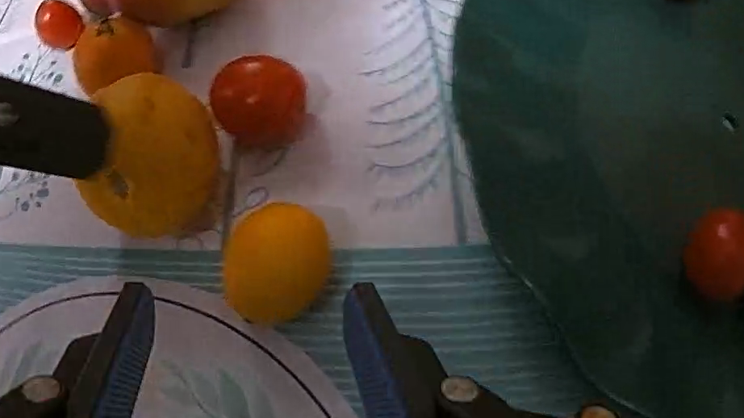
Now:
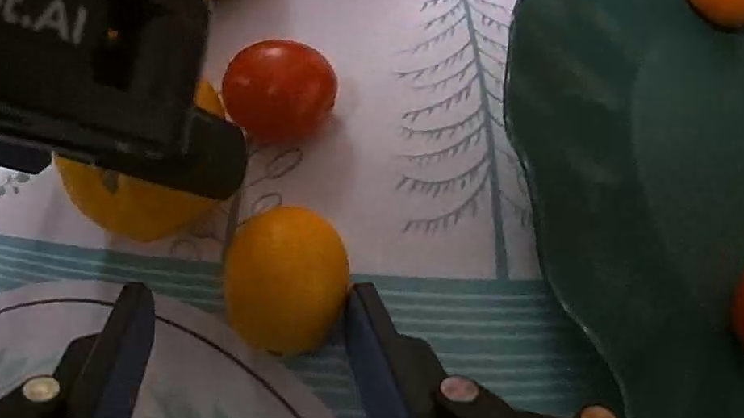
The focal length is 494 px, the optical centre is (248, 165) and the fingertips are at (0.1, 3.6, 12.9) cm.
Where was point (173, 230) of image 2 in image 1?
[174, 226]
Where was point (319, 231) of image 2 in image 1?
[294, 215]
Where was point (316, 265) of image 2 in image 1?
[300, 247]
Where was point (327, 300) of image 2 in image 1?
[311, 276]
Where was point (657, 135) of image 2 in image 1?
[605, 106]
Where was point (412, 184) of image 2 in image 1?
[380, 169]
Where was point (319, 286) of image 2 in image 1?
[303, 265]
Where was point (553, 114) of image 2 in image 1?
[496, 98]
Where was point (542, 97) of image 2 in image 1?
[489, 84]
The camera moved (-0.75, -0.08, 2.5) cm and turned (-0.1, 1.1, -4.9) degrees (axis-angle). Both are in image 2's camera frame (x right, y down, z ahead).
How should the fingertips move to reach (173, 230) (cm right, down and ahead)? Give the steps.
Match in image 1: (174, 226)
Lens distortion: too large to triangulate
Estimated depth ≈ 14.2 cm
Right of the camera = (x − centre x) × depth ÷ focal length = (173 − 248) × 14.2 ÷ 494 = -2.2 cm
Down from the camera = (y − centre y) × depth ÷ focal length = (230 − 165) × 14.2 ÷ 494 = 1.9 cm
Offset = (right, down, depth) − fingertips = (-2.2, 1.9, 14.2) − (0.1, 3.6, 12.9) = (-2.3, -1.7, 1.3) cm
Is that point where the fingertips would close? no
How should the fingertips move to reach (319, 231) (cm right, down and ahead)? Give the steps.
Match in image 1: (294, 215)
Lens distortion: small
Corrected for the turn = (294, 215) rotated by (0.1, -1.1, 4.9) degrees = (280, 217)
Parallax in x = 280 − 319 = -39 px
Pixels from centre = 280 − 248 = 32 px
Depth = (focal length × move right − pixels from centre × move ahead) ÷ parallax = (494 × (-0.75) − 32 × 2.5) ÷ (-39) = (-370.5 − 80) ÷ (-39) = -450.5 ÷ (-39) = 11.6 cm
Right of the camera = (x − centre x) × depth ÷ focal length = (319 − 248) × 11.6 ÷ 494 = 1.7 cm
Down from the camera = (y − centre y) × depth ÷ focal length = (231 − 165) × 11.6 ÷ 494 = 1.5 cm
Offset = (right, down, depth) − fingertips = (1.7, 1.5, 11.6) − (0.1, 3.6, 12.9) = (1.6, -2.1, -1.3) cm
Is that point where the fingertips would close? no
